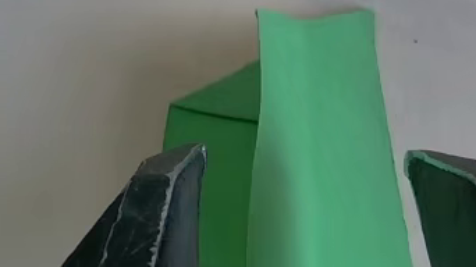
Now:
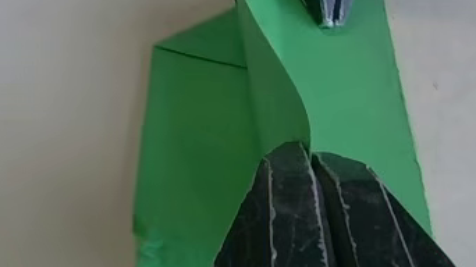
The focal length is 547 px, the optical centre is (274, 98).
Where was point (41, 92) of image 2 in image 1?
out of view
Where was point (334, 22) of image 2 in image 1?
moved
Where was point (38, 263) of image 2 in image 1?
out of view
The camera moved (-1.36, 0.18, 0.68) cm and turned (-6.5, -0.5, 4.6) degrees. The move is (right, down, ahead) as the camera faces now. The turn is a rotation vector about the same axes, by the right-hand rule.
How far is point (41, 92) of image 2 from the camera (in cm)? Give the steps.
Match in image 1: out of view, so can't triangulate
Depth ≈ 12.7 cm
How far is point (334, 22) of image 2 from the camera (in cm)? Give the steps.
Match in image 1: it moved, so can't triangulate
Depth ≈ 14.6 cm
